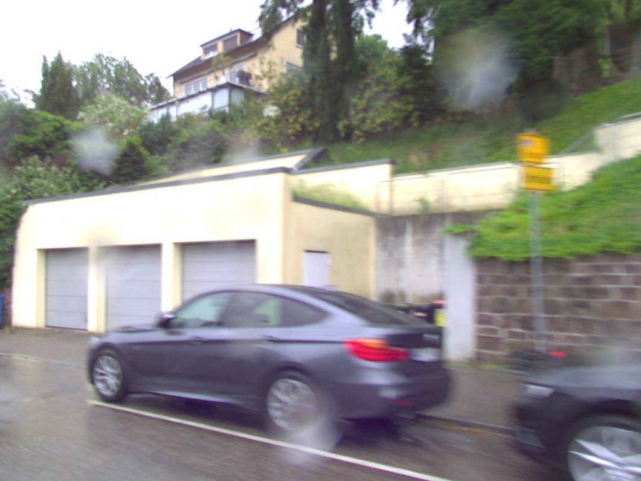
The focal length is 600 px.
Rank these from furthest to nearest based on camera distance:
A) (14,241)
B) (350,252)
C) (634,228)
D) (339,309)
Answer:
(14,241) → (350,252) → (634,228) → (339,309)

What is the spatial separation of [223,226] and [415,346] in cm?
820

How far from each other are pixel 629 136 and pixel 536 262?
5619mm

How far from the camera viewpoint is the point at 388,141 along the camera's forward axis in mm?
20790

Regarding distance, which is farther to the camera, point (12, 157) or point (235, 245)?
point (12, 157)

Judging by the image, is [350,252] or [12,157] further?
[12,157]

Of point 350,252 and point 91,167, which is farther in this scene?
point 91,167

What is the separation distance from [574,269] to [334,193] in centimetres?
667

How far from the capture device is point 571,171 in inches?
566

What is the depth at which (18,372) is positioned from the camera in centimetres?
1714

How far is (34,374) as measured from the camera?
17.1 metres

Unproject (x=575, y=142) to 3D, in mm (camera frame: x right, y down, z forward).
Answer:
(5940, -2236, 15119)

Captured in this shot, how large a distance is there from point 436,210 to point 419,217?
119 cm

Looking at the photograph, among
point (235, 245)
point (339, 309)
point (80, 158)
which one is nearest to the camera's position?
point (339, 309)

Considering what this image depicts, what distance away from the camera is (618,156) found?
38.6ft

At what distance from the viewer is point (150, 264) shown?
14921 mm

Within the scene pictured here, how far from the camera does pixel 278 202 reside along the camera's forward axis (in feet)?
41.0

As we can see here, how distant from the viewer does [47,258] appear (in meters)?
17.4

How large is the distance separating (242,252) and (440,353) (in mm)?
7867

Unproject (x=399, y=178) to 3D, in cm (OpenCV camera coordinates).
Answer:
(209, -162, 1674)

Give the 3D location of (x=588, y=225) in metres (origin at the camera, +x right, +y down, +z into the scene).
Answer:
(4.20, -0.22, 10.11)

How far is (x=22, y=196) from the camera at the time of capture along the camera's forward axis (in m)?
17.9

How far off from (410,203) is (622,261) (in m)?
7.76
